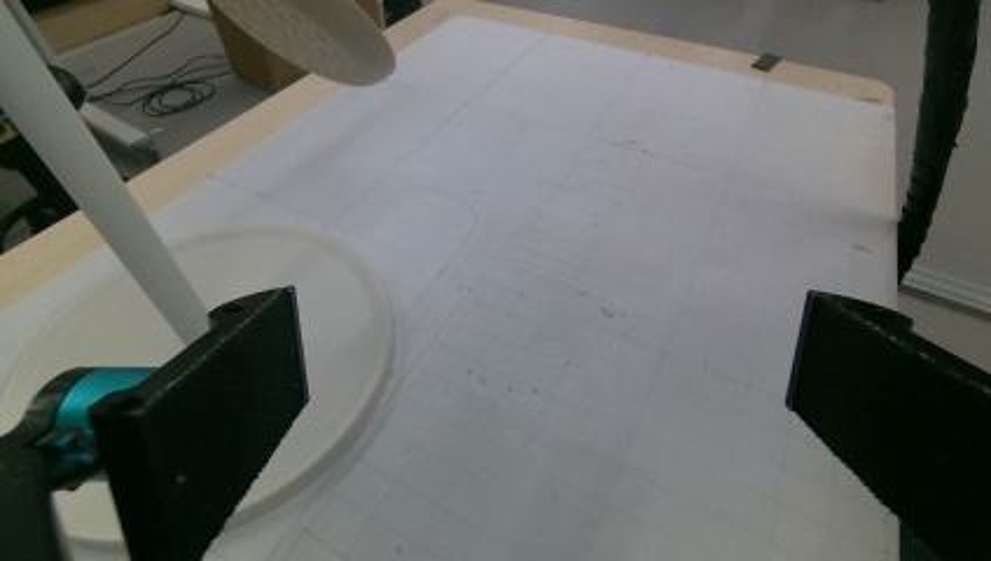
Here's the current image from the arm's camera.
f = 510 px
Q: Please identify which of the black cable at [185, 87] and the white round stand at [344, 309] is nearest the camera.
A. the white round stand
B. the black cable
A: A. the white round stand
